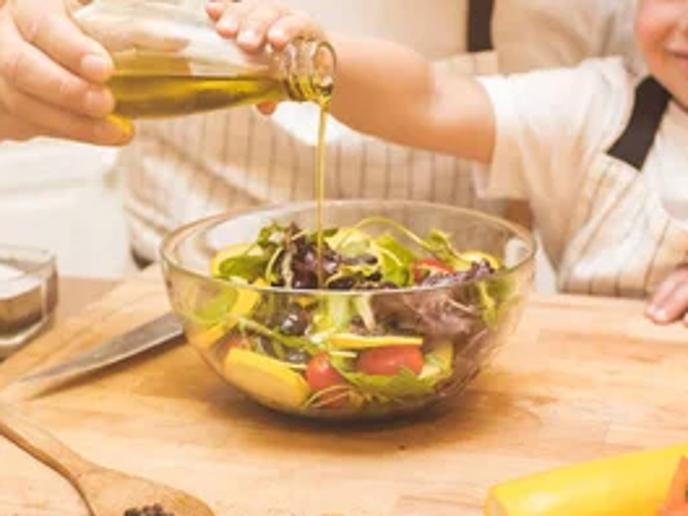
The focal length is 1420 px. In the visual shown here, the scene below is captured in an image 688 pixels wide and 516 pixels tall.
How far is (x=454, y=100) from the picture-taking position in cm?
149

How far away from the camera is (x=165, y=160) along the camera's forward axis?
66.4 inches

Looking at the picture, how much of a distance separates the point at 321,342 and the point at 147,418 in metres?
0.16

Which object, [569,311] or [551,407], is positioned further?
[569,311]

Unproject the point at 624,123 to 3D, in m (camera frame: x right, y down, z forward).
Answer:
(0.30, -0.14, 1.52)

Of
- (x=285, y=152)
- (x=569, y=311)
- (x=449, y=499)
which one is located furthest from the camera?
(x=285, y=152)

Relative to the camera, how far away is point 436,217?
4.02 feet

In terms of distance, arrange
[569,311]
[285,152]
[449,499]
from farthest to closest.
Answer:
[285,152] → [569,311] → [449,499]

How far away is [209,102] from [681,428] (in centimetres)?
45

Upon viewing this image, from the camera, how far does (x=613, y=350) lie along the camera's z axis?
1.21m

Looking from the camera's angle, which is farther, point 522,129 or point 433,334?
point 522,129

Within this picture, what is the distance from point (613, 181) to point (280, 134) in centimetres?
37

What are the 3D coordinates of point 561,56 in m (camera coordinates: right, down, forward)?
(0.26, -0.24, 1.72)

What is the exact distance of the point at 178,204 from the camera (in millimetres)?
1669

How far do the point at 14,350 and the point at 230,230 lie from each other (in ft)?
0.70

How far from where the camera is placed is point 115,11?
1100 millimetres

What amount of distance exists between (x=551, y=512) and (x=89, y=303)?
65cm

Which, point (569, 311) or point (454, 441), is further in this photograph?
point (569, 311)

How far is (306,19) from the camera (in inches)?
43.9

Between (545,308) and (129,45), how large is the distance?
1.51 ft

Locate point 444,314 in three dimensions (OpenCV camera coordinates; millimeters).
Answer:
(69, 38, 983)

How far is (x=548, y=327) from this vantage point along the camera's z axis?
1.26 meters

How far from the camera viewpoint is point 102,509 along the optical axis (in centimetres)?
88
